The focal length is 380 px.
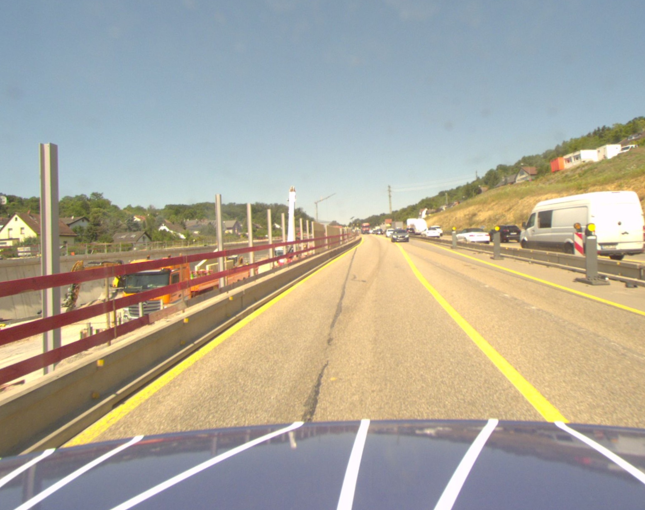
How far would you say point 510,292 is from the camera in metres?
8.67

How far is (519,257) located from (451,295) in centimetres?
839

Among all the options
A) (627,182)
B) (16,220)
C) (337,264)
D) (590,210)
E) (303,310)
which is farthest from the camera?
(16,220)

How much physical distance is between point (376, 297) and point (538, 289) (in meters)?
4.01

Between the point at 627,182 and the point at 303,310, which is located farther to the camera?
the point at 627,182

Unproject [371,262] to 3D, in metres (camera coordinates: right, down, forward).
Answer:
(2.49, 0.34, 17.95)

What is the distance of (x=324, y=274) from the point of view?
14071mm

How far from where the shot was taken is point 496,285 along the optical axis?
31.8 feet

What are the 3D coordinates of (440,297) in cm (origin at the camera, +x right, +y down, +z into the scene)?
(279, 98, 850)

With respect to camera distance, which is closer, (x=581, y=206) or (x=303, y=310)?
(x=303, y=310)

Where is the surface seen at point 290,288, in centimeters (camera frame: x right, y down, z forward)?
(-78, 90, 1064)

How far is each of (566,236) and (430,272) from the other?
579cm

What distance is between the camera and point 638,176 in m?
31.7

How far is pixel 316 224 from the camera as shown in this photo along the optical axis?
54.6 meters

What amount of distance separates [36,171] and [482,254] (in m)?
18.4

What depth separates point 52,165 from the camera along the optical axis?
356 inches

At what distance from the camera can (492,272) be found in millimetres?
12269

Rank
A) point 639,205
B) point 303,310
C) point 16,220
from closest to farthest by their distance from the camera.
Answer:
point 303,310 → point 639,205 → point 16,220

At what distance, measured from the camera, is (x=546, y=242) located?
609 inches

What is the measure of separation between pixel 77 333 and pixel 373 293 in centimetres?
629

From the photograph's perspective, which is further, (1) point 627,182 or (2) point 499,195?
(2) point 499,195

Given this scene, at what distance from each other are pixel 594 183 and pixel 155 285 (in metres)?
43.6

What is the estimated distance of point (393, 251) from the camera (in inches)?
978
